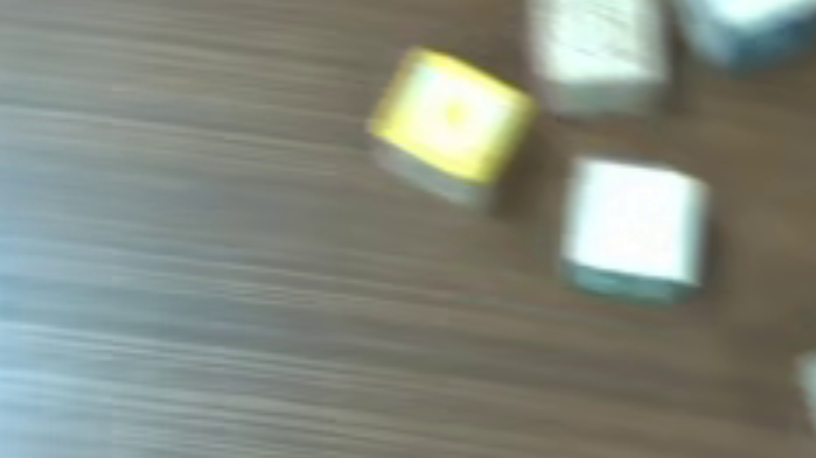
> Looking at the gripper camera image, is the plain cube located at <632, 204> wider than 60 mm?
No
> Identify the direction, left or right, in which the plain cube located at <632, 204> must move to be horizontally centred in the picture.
left
